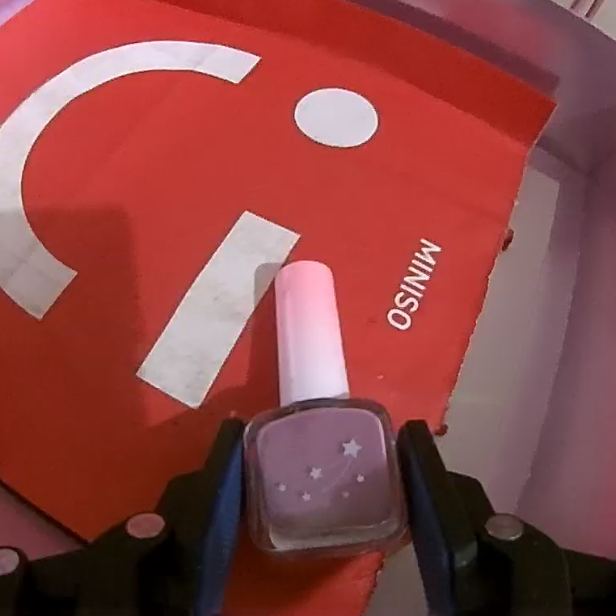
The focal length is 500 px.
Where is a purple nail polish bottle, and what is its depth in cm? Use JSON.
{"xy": [322, 483], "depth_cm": 10.2}
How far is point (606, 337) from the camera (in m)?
0.14
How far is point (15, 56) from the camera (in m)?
0.17
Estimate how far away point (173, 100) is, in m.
0.17
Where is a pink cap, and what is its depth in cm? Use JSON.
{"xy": [310, 340], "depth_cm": 12.7}
